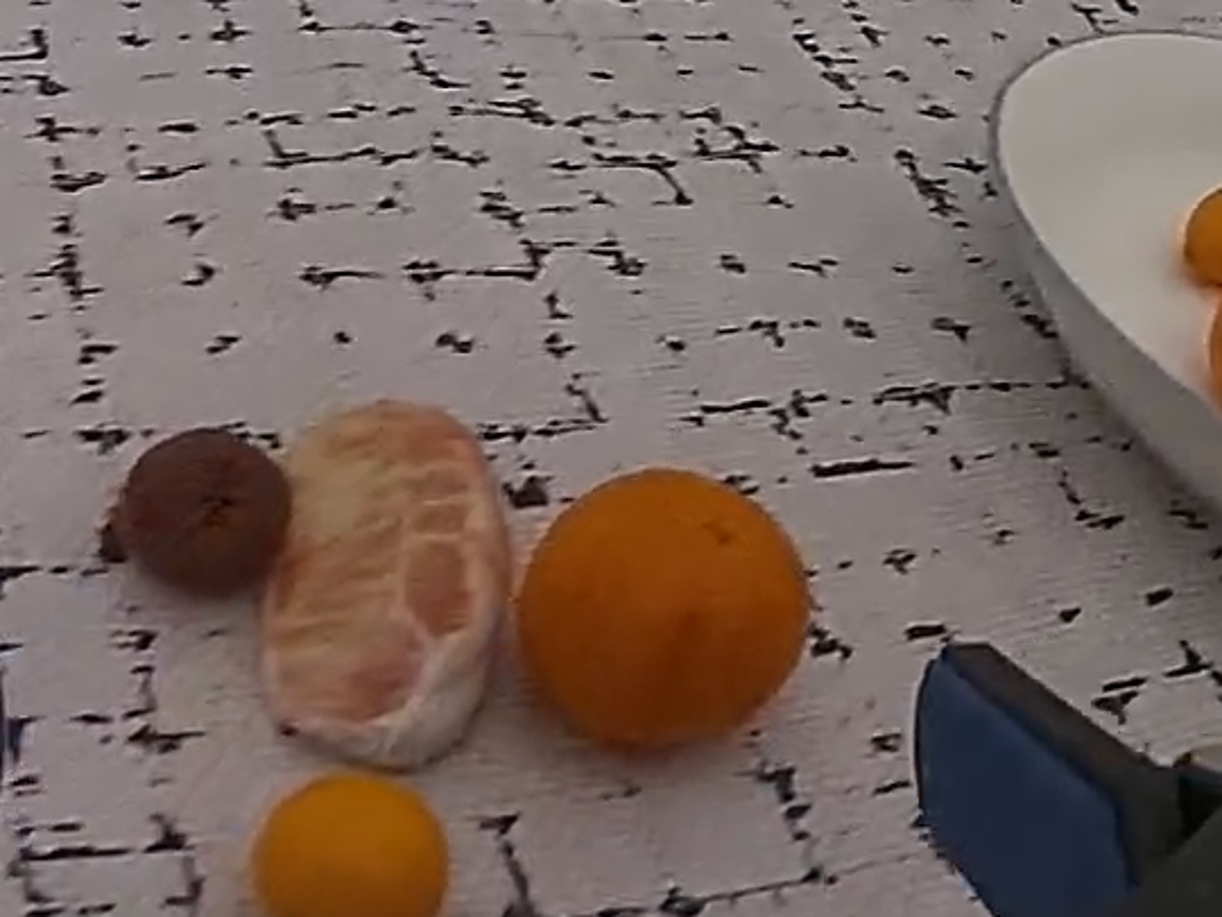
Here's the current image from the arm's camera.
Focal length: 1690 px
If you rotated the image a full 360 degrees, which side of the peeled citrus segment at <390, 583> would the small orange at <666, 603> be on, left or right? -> Right
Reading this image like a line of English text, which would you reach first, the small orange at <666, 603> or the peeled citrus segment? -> The peeled citrus segment
